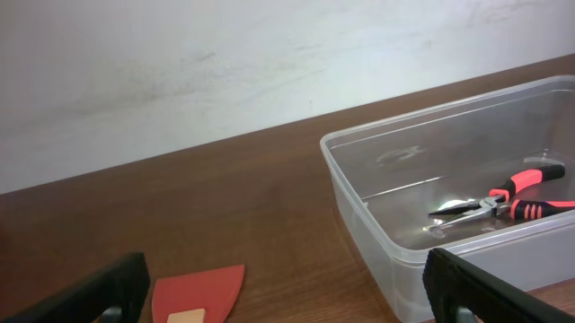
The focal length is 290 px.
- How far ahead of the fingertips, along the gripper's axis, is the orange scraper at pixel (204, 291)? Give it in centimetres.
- 13.3 cm.
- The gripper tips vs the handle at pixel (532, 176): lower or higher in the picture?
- Lower.
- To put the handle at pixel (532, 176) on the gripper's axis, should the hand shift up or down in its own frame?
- Down.
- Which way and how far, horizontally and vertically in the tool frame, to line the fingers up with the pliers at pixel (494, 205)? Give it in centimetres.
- Right: 21.9 cm / down: 10.5 cm.
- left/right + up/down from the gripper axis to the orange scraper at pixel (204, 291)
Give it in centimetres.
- Left: 8.4 cm / down: 17.1 cm.
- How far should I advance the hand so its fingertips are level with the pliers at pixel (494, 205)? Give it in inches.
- 7.3 in.
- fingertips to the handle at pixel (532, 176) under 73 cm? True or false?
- True.
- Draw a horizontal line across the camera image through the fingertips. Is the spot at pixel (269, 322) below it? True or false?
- True.
